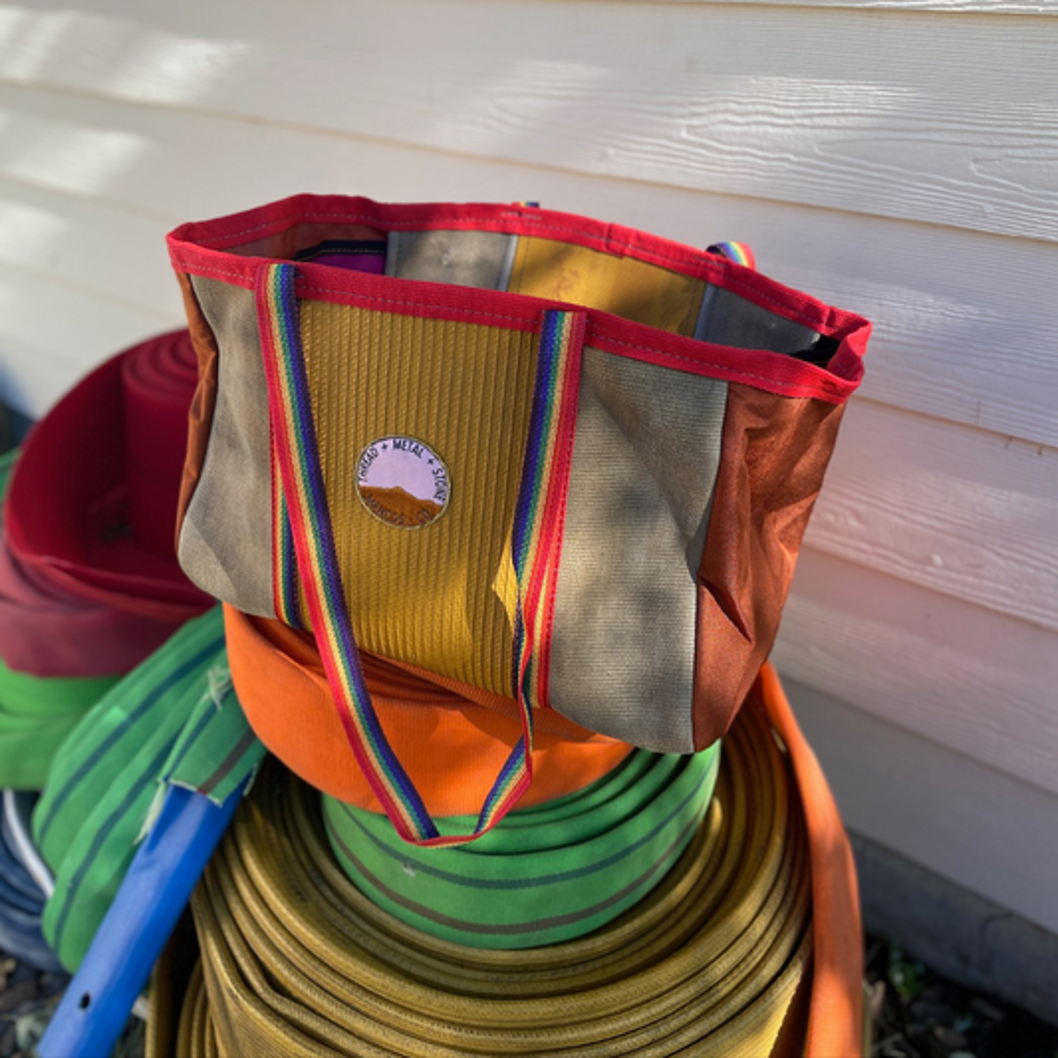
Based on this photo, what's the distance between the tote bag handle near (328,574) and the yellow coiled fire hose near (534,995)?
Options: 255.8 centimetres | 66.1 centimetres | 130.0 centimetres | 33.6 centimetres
33.6 centimetres
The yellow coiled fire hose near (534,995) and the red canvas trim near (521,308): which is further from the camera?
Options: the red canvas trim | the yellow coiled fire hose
the yellow coiled fire hose
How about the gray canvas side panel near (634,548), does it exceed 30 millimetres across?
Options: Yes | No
Yes
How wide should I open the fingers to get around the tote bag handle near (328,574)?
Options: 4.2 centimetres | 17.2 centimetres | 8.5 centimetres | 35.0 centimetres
17.2 centimetres
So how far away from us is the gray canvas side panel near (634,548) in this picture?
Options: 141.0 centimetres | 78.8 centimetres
78.8 centimetres
